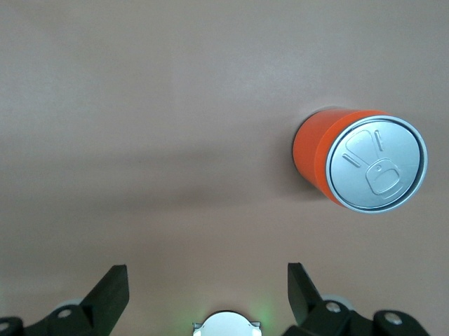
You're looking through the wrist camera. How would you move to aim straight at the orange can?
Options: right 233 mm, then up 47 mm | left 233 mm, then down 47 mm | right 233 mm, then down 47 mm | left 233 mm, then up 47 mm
right 233 mm, then up 47 mm
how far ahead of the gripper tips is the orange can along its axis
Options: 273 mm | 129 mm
273 mm
